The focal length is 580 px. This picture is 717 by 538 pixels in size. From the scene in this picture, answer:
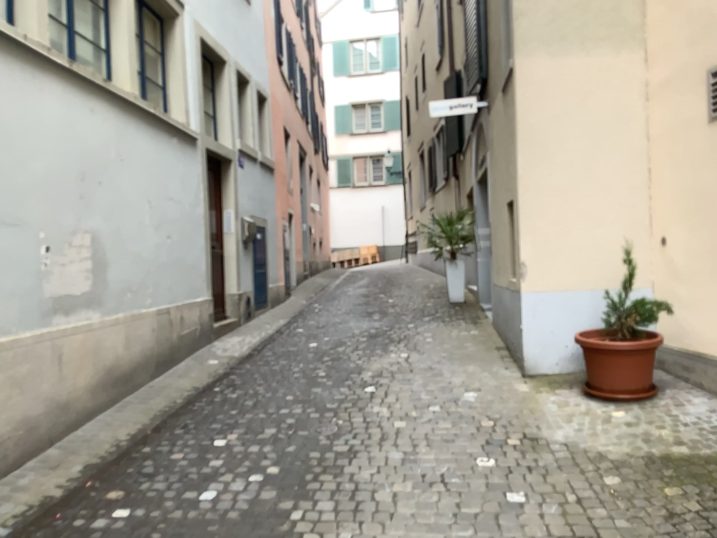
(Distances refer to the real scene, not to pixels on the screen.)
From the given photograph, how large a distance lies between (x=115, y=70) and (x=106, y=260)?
1.52 m

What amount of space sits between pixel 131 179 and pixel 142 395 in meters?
1.80

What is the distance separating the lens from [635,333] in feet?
14.0

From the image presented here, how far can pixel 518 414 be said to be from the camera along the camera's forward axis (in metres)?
4.02

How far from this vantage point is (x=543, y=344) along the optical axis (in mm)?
4711

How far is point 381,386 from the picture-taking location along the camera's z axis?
15.8 feet

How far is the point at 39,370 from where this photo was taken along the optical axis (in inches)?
145

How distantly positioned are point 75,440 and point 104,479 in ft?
2.35

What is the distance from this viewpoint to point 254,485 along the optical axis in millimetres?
3141

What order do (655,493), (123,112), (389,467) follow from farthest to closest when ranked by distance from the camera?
(123,112)
(389,467)
(655,493)

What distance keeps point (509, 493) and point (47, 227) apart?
10.6 ft

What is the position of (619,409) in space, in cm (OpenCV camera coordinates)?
(181, 95, 397)

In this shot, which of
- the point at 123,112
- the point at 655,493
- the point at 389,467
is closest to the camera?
the point at 655,493

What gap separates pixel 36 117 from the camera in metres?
3.77

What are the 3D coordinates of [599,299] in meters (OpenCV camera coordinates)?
(2.00, 0.25, 4.73)

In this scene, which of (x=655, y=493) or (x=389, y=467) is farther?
(x=389, y=467)

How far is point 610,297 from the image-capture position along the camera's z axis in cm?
446

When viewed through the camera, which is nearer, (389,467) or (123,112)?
(389,467)

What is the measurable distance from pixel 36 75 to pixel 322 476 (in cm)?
309

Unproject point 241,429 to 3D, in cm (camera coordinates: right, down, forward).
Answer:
(-76, 109, 399)

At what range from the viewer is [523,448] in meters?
3.46

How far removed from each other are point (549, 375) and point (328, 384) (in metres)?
1.83
